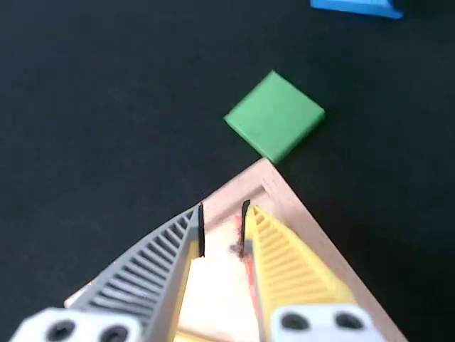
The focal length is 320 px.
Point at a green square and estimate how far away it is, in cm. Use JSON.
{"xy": [275, 116], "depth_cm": 15.7}
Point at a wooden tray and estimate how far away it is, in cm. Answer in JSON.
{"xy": [288, 200], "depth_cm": 14.8}
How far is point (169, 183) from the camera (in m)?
0.17
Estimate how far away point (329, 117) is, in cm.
15.8
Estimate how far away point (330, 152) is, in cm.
15.2
